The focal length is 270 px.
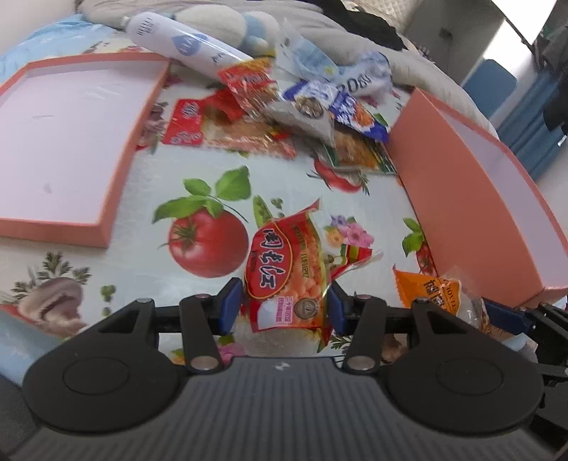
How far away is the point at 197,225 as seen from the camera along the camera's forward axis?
0.220 meters

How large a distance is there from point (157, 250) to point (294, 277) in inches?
4.76

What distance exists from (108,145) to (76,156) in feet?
0.128

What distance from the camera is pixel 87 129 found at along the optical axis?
0.779ft

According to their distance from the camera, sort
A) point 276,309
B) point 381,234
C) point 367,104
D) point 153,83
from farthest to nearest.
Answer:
point 367,104 > point 153,83 > point 381,234 > point 276,309

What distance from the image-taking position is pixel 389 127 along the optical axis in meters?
0.467

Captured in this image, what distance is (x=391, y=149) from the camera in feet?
1.303

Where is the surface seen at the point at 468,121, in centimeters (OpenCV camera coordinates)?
(33.7, -18.5, 37.1)

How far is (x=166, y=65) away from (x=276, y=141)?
0.210 metres

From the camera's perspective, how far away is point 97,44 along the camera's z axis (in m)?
0.373

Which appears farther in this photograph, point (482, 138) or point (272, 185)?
point (482, 138)

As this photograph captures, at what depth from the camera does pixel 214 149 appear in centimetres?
28.0

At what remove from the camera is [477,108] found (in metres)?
0.748

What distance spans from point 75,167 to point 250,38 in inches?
14.71

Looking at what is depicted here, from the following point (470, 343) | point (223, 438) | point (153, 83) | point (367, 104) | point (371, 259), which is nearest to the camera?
point (223, 438)

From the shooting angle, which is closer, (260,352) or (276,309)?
(276,309)

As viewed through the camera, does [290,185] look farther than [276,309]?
Yes

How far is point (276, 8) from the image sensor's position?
49.8cm

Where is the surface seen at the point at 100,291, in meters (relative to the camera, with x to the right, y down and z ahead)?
(-0.134, 0.051, 0.156)

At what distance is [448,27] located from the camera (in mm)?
1373

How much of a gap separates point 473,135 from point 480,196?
0.275m

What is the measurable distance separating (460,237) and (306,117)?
23.0 centimetres

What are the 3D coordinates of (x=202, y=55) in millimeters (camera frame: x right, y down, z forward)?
(-116, -239, 312)
